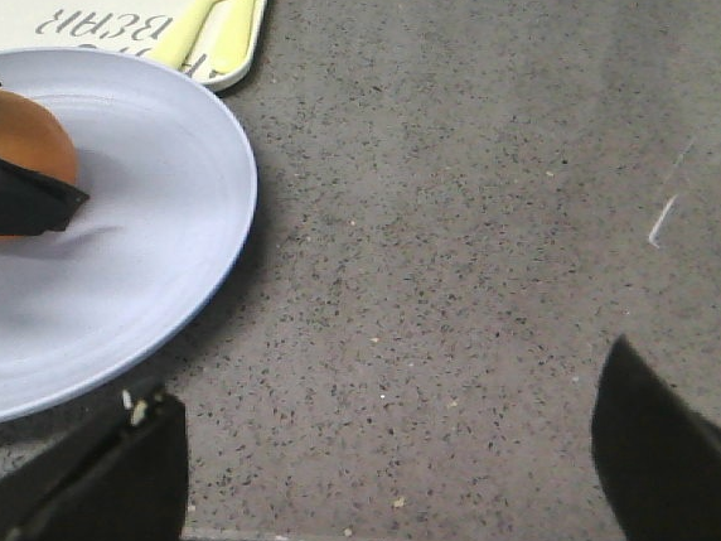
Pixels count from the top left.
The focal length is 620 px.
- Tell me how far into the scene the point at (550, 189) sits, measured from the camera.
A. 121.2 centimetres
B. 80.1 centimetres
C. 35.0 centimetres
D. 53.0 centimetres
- C. 35.0 centimetres
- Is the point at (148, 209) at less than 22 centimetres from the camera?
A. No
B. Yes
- A. No
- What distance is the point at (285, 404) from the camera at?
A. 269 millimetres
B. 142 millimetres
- A. 269 millimetres
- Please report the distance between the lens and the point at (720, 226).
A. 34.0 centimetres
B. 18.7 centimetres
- A. 34.0 centimetres
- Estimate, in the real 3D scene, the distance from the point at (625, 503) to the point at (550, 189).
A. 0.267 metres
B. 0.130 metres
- A. 0.267 metres
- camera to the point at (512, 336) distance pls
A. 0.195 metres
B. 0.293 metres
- B. 0.293 metres
